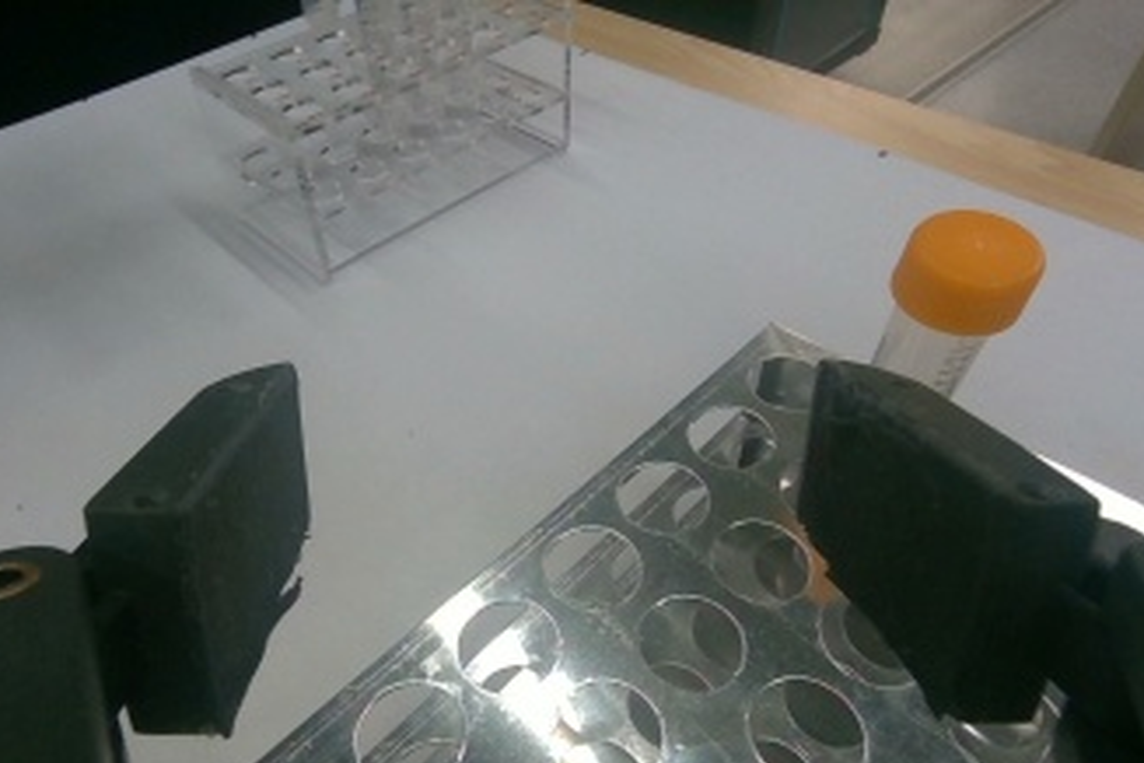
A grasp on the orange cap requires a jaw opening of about 20 millimetres.
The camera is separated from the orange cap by 123 millimetres.
